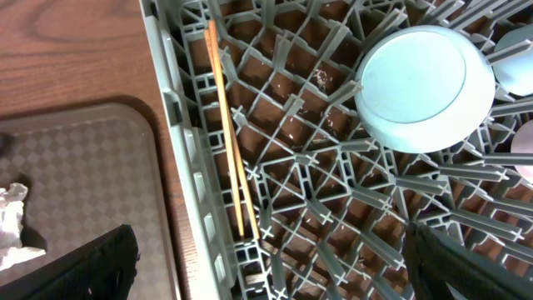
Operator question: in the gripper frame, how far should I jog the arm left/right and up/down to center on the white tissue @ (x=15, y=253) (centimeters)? Left: 27.9 cm / down: 16.0 cm
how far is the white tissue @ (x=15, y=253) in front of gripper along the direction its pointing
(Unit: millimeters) Approx. 150 mm
